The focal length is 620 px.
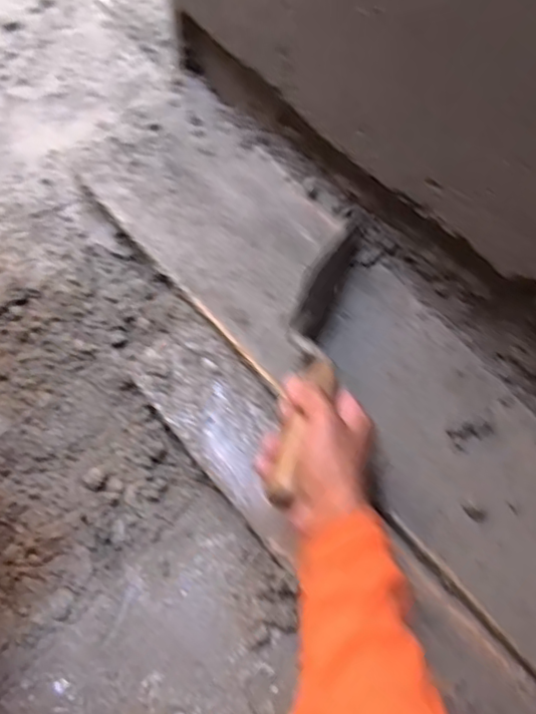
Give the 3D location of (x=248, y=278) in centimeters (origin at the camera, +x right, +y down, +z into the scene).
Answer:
(-1.9, -7.6, 61.8)

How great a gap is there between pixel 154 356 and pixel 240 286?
4.24 inches

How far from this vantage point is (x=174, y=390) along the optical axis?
588 mm

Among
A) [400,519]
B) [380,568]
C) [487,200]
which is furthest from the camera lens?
[400,519]

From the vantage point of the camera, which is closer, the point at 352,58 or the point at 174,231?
the point at 352,58

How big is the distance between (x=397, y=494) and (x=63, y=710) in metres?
0.338

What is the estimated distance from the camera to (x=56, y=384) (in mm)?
627

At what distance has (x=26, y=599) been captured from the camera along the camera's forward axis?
0.549 metres

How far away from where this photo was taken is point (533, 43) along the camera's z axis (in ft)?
1.193

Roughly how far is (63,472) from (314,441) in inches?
11.15

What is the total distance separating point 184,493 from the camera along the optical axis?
0.580m

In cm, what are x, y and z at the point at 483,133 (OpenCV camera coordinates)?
(14.4, -14.9, 42.7)

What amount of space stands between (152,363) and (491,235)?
1.033ft

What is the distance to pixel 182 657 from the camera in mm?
531

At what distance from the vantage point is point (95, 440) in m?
0.609

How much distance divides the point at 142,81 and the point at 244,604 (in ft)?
1.919

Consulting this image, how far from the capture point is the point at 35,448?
0.608 meters

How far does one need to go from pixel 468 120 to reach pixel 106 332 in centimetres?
38.5

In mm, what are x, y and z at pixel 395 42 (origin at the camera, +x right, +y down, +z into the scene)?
(87, -213, 441)

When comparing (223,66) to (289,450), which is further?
(223,66)

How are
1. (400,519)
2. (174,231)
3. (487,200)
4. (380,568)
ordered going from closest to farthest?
(380,568)
(487,200)
(400,519)
(174,231)

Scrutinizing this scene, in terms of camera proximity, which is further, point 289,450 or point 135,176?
point 135,176

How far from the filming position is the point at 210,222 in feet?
2.101
